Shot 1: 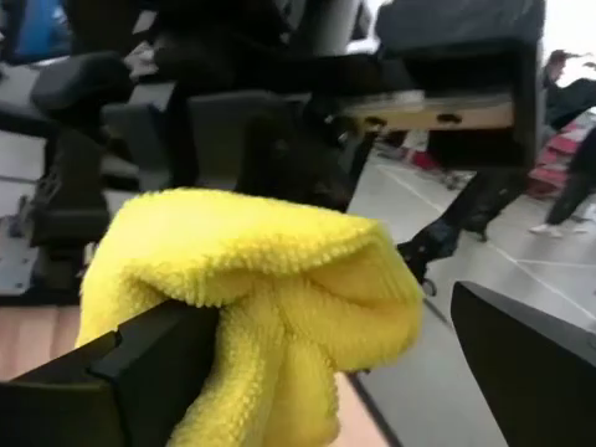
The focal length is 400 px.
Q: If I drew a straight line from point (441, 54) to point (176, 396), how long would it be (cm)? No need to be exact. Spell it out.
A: nine centimetres
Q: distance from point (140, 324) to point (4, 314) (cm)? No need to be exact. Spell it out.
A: fifty-one centimetres
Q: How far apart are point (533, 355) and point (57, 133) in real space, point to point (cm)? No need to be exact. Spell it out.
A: seventy-seven centimetres
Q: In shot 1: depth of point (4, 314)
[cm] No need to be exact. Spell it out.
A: forty-seven centimetres
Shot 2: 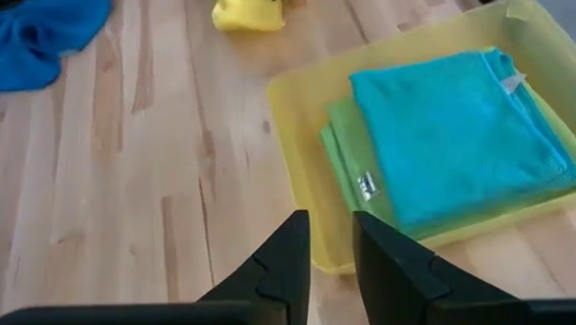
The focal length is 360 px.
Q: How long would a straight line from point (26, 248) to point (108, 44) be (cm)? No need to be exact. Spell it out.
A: thirty centimetres
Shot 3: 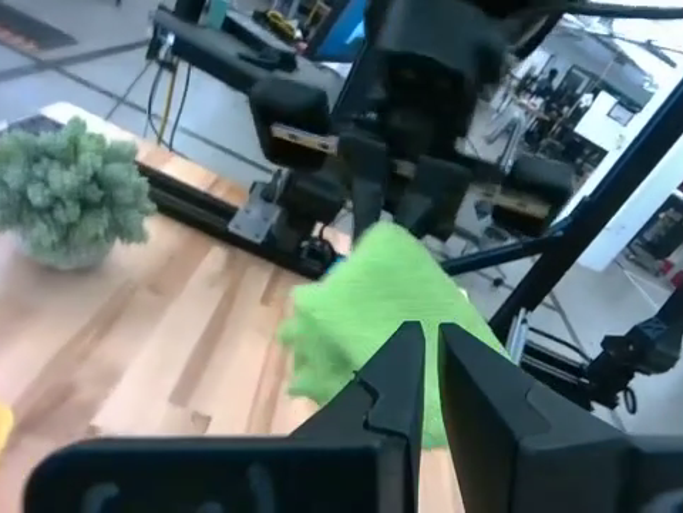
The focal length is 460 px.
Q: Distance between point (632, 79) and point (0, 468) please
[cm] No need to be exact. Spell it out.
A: four hundred twenty centimetres
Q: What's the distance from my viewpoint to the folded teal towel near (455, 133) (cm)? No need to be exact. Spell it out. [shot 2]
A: thirty centimetres
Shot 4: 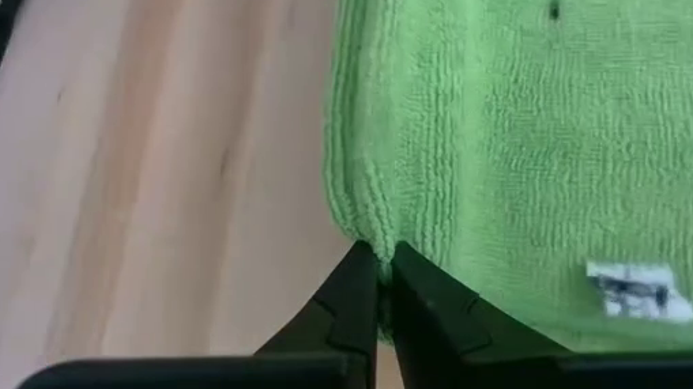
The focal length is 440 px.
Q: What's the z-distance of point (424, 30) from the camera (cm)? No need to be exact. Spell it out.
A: fifteen centimetres
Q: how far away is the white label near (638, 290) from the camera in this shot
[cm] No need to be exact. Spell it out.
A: thirteen centimetres
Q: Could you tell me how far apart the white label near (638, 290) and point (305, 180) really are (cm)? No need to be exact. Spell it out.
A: eleven centimetres
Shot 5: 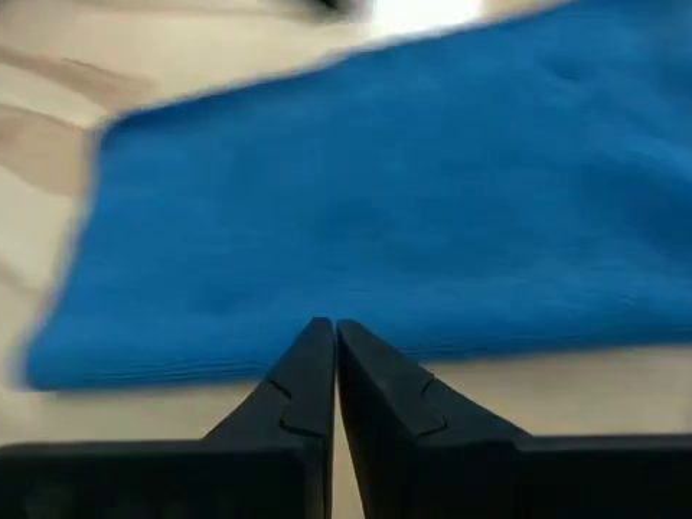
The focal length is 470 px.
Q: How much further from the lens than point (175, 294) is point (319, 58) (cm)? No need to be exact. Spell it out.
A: four centimetres
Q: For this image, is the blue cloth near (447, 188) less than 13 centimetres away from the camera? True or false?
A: false
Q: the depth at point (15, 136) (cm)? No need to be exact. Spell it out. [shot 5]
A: thirty centimetres
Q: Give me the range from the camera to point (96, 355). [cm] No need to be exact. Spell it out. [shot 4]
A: sixteen centimetres
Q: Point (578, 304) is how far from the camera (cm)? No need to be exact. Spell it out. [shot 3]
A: three hundred twenty-four centimetres
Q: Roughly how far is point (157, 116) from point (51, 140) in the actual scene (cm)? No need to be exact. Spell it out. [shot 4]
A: five centimetres
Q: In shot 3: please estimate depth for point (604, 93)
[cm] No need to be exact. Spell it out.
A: three hundred forty-six centimetres
